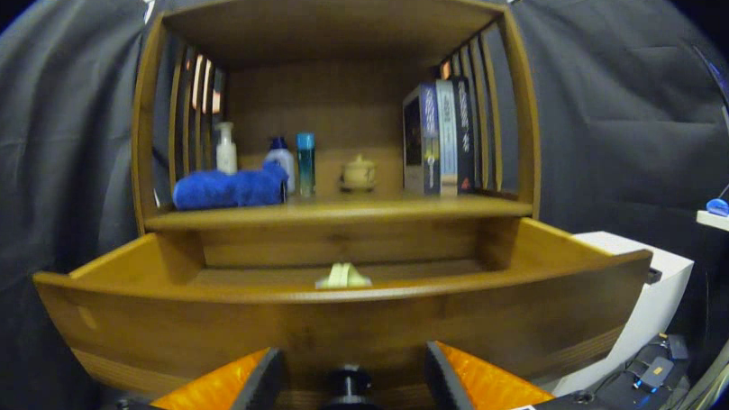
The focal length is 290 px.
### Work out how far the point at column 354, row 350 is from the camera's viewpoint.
about 13.8 centimeters

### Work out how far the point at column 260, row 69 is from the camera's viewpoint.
about 63.4 centimeters

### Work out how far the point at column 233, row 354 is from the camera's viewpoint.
about 13.2 centimeters

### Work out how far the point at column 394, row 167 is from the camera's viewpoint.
about 69.5 centimeters

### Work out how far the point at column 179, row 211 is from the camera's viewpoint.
about 39.4 centimeters

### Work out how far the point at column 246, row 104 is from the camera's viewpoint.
about 64.4 centimeters

